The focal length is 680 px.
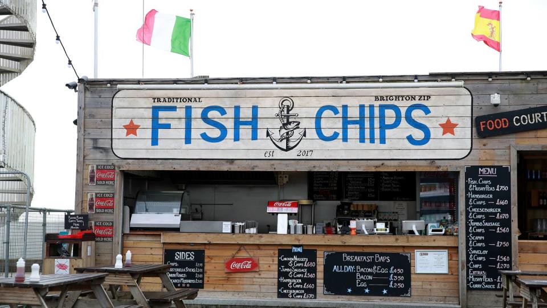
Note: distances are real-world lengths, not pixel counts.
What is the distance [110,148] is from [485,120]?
5.62m

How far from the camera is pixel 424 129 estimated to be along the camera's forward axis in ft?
32.5

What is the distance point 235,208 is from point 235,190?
338mm

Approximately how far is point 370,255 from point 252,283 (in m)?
1.80

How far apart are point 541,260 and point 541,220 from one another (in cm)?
298

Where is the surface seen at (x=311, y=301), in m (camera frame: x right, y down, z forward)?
(0.56, 2.16, 9.91)

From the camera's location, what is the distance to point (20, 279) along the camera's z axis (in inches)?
235

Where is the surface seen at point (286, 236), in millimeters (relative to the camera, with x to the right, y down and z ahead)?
(198, 1227, 10008)

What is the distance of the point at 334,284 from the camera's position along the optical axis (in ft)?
32.7

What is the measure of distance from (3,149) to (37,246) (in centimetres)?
481

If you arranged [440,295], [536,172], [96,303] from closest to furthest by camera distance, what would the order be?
1. [96,303]
2. [440,295]
3. [536,172]

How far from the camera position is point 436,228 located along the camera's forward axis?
10.0m

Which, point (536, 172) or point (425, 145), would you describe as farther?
point (536, 172)

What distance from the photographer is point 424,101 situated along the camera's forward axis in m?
9.97

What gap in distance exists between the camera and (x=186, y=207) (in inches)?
445

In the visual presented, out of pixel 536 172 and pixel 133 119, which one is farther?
pixel 536 172

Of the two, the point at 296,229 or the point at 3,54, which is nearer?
the point at 296,229

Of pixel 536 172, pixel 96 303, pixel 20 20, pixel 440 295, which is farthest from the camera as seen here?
pixel 20 20

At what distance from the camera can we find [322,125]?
398 inches

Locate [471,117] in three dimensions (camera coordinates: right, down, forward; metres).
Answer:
(2.87, -0.53, 9.82)

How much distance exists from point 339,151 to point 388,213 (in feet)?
9.19

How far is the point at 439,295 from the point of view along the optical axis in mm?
9742

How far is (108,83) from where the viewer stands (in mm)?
10500
